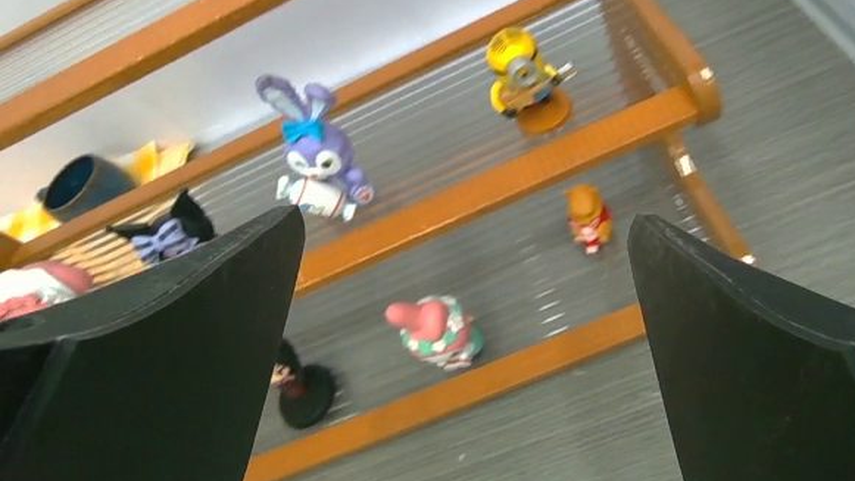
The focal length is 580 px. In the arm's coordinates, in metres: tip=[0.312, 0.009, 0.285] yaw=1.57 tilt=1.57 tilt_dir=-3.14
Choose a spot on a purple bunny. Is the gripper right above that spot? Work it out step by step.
Purple bunny: pixel (312, 159)
Where the gripper would land: (641, 454)
Error right in the picture ≈ -0.116 m
Error up in the picture ≈ 0.109 m
Picture right, in the arm's axes = (cos(yaw), sin(yaw)) = (cos(1.57), sin(1.57)) = (0.001, 1.000)
Picture up, in the arm's axes = (-sin(yaw), cos(yaw)) = (-1.000, 0.001)
Move = error right * picture right + error up * picture up = -0.116 * (0.001, 1.000) + 0.109 * (-1.000, 0.001) = (-0.109, -0.116) m
Goal = tip + move = (0.312, 0.009) + (-0.109, -0.116) = (0.203, -0.107) m
Length of the move = sqrt((-0.109)^2 + (-0.116)^2) = 0.159 m
Lined up (within 0.02 m)? 0.159 >= 0.02, so no
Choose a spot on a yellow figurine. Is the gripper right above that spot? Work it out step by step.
Yellow figurine: pixel (518, 72)
Where the gripper would land: (641, 454)
Error right in the picture ≈ -0.002 m
Error up in the picture ≈ 0.133 m
Picture right, in the arm's axes = (cos(yaw), sin(yaw)) = (cos(1.57), sin(1.57)) = (0.001, 1.000)
Picture up, in the arm's axes = (-sin(yaw), cos(yaw)) = (-1.000, 0.001)
Move = error right * picture right + error up * picture up = -0.002 * (0.001, 1.000) + 0.133 * (-1.000, 0.001) = (-0.133, -0.002) m
Goal = tip + move = (0.312, 0.009) + (-0.133, -0.002) = (0.179, 0.007) m
Length of the move = sqrt((-0.133)^2 + (-0.002)^2) = 0.133 m
Lined up (within 0.02 m)? 0.133 >= 0.02, so no
